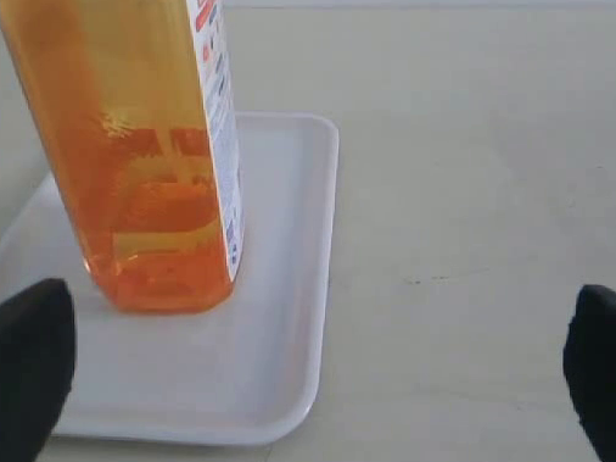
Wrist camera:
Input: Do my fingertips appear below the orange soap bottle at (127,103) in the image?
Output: Yes
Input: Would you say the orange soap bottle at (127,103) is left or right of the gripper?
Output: Left
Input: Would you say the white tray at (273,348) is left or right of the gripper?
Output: Left
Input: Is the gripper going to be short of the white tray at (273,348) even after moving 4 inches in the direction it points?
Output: Yes
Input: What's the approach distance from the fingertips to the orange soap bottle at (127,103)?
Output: Roughly 14 centimetres
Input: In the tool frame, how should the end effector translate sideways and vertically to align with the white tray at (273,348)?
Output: Left: 3 centimetres, down: 12 centimetres
